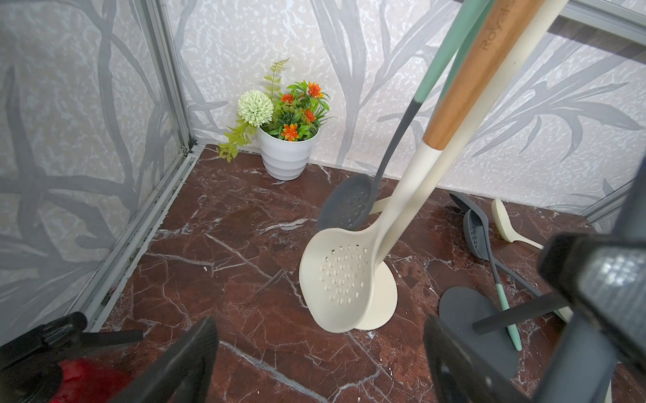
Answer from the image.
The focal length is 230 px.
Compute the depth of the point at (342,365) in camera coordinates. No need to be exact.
About 0.32 m

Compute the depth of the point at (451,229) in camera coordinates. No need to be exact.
About 0.54 m

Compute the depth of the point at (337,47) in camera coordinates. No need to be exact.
About 0.43 m

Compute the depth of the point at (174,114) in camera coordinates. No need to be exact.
About 0.50 m

